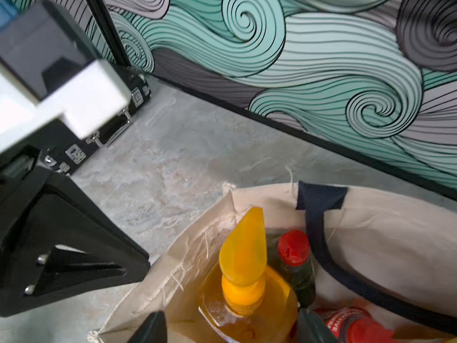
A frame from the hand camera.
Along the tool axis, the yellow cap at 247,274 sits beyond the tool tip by 5.8 centimetres.
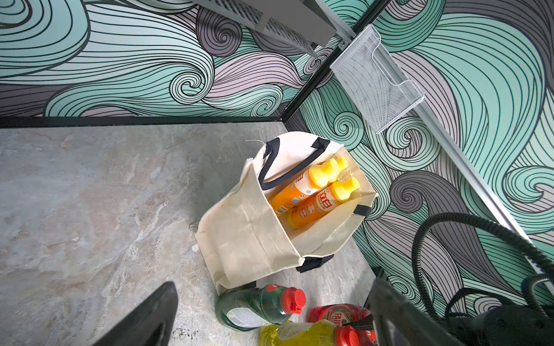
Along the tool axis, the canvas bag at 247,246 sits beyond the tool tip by 16.0 centimetres.
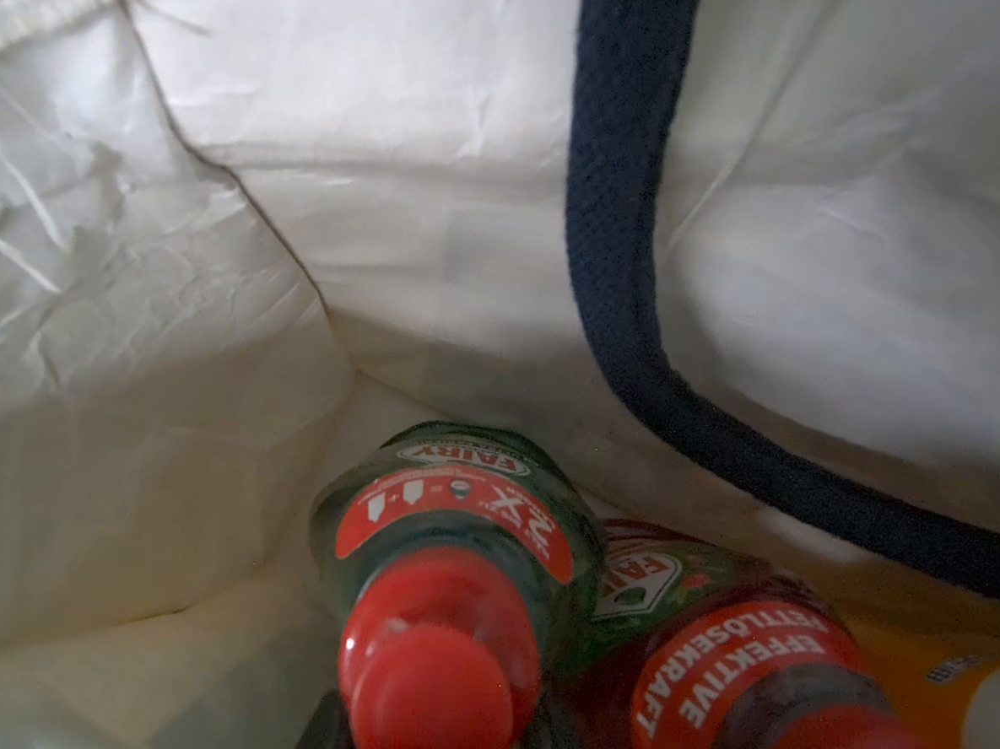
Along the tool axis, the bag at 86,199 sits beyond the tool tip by 2.7 centimetres.
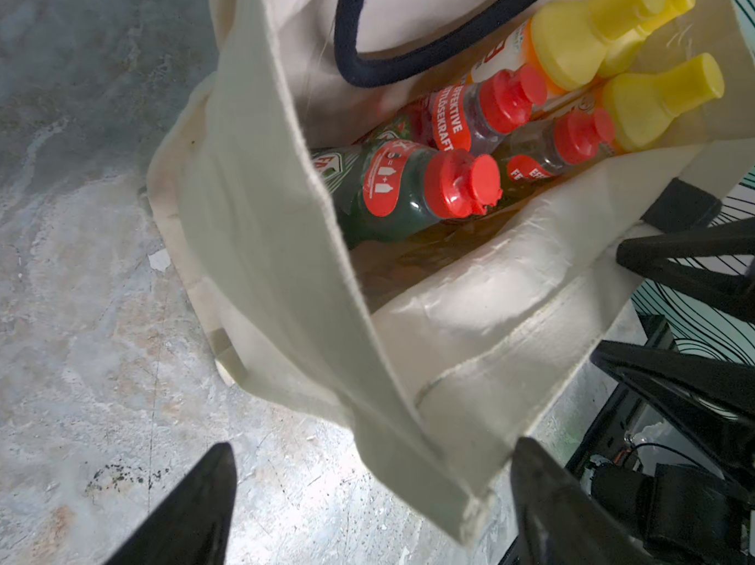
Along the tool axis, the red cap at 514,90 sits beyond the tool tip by 15.0 centimetres.
